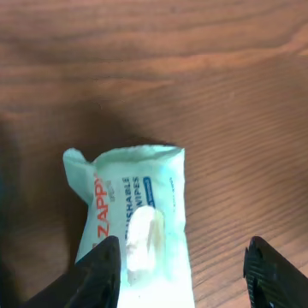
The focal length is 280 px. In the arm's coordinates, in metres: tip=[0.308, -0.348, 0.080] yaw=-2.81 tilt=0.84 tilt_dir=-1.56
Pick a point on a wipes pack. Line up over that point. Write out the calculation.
Wipes pack: at (134, 201)
Spot straight below the gripper: (150, 251)
Gap right in the picture ≈ -0.009 m
Gap up in the picture ≈ 0.024 m
Picture right, in the arm's axes = (cos(yaw), sin(yaw)) = (cos(-2.81), sin(-2.81)) = (-0.946, -0.326)
Picture up, in the arm's axes = (-sin(yaw), cos(yaw)) = (0.326, -0.946)
Move = gap right × picture right + gap up × picture up = -0.009 × (-0.946, -0.326) + 0.024 × (0.326, -0.946) = (0.016, -0.020) m
New position = tip + move = (0.308, -0.348) + (0.016, -0.020) = (0.324, -0.368) m
Distance to move = √(0.016² + (-0.020)²) = 0.026 m
Lined up already (within 0.02 m)? 0.026 ≥ 0.02, so no
